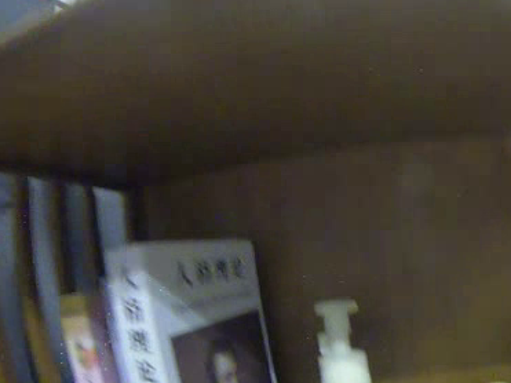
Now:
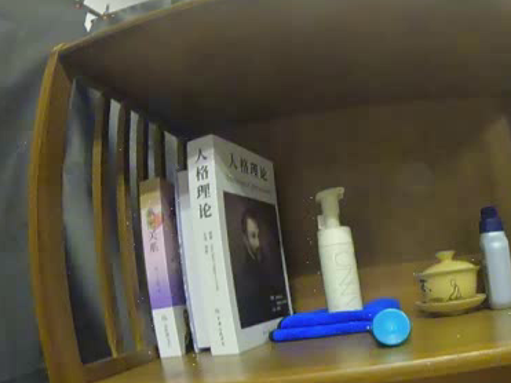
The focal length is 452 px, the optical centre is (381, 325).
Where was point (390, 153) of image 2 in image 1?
[421, 218]
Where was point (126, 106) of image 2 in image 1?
[21, 177]
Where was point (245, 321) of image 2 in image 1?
out of view
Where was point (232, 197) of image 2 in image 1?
[185, 337]
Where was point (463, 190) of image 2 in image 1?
out of view
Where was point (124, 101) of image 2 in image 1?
[17, 170]
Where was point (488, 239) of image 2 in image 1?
out of view
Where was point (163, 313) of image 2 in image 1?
out of view
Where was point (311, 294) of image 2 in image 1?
out of view
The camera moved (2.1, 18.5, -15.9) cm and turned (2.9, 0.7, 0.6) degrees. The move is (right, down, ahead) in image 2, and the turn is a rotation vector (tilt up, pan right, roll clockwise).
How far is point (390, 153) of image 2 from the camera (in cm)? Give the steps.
In image 1: (421, 218)
Lens distortion: too large to triangulate
Depth by eye: about 61.9 cm
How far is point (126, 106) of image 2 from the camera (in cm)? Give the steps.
In image 1: (21, 177)
Lens distortion: too large to triangulate
Depth by eye: about 42.3 cm
